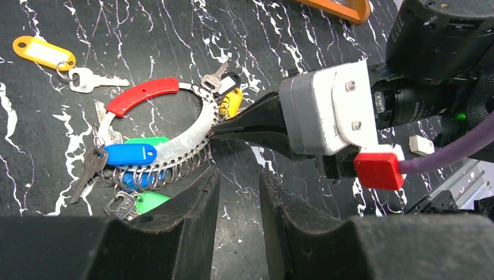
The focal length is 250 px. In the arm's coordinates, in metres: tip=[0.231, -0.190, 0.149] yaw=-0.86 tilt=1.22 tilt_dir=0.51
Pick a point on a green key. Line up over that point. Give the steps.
Green key: pixel (150, 199)
Spot straight below the gripper: (178, 192)
Offset right in the picture ≈ -0.027 m
Offset up in the picture ≈ -0.008 m
Picture right, in the arm's axes = (cos(yaw), sin(yaw)) = (cos(-0.86), sin(-0.86)) = (0.652, -0.758)
Picture up, in the arm's axes = (-sin(yaw), cos(yaw)) = (0.758, 0.652)
Move = offset right · picture right + offset up · picture up = -0.027 · (0.652, -0.758) + (-0.008) · (0.758, 0.652) = (-0.024, 0.015) m
New position = tip + move = (0.231, -0.190) + (-0.024, 0.015) = (0.207, -0.175) m
Distance to move = √((-0.024)² + 0.015²) = 0.028 m
Lined up before moving (within 0.02 m)? 0.028 ≥ 0.02, so no
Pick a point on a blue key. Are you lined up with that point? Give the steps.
Blue key: pixel (134, 154)
Spot straight below the gripper: (178, 192)
Offset right in the picture ≈ -0.048 m
Offset up in the picture ≈ 0.031 m
Picture right, in the arm's axes = (cos(yaw), sin(yaw)) = (cos(-0.86), sin(-0.86)) = (0.652, -0.758)
Picture up, in the arm's axes = (-sin(yaw), cos(yaw)) = (0.758, 0.652)
Move = offset right · picture right + offset up · picture up = -0.048 · (0.652, -0.758) + 0.031 · (0.758, 0.652) = (-0.008, 0.057) m
New position = tip + move = (0.231, -0.190) + (-0.008, 0.057) = (0.223, -0.133) m
Distance to move = √((-0.008)² + 0.057²) = 0.058 m
Lined up (within 0.02 m)? 0.058 ≥ 0.02, so no
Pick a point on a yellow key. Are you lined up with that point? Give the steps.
Yellow key: pixel (33, 49)
Spot straight below the gripper: (178, 192)
Offset right in the picture ≈ -0.145 m
Offset up in the picture ≈ 0.121 m
Picture right, in the arm's axes = (cos(yaw), sin(yaw)) = (cos(-0.86), sin(-0.86)) = (0.652, -0.758)
Picture up, in the arm's axes = (-sin(yaw), cos(yaw)) = (0.758, 0.652)
Move = offset right · picture right + offset up · picture up = -0.145 · (0.652, -0.758) + 0.121 · (0.758, 0.652) = (-0.003, 0.189) m
New position = tip + move = (0.231, -0.190) + (-0.003, 0.189) = (0.228, -0.001) m
Distance to move = √((-0.003)² + 0.189²) = 0.189 m
Lined up (within 0.02 m)? 0.189 ≥ 0.02, so no
